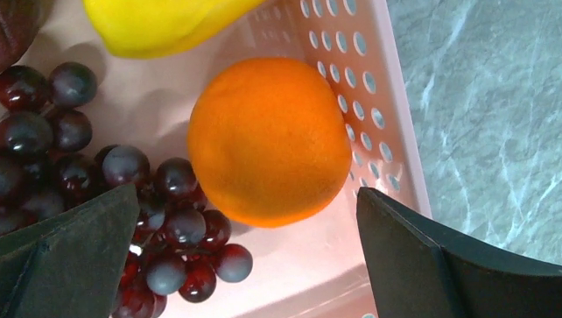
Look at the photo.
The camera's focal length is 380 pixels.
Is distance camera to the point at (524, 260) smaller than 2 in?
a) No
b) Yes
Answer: a) No
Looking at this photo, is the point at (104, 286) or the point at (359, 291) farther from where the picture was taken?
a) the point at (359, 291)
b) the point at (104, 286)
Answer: a) the point at (359, 291)
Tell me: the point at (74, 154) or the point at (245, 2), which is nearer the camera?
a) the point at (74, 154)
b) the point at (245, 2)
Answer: b) the point at (245, 2)
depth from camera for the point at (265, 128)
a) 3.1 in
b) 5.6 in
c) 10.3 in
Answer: b) 5.6 in
